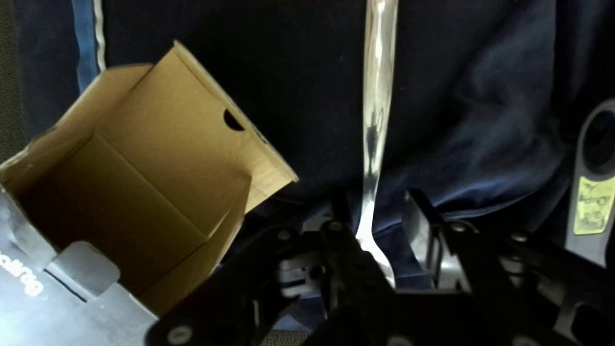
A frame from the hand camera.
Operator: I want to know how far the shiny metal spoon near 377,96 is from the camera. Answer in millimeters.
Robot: 175
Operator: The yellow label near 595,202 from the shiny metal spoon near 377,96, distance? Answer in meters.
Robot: 0.104
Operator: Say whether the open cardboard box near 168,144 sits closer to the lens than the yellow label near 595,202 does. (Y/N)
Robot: N
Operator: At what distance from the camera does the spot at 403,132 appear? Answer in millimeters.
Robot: 183
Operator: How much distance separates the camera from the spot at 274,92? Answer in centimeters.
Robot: 18.3
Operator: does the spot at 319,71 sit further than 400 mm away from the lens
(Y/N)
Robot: N
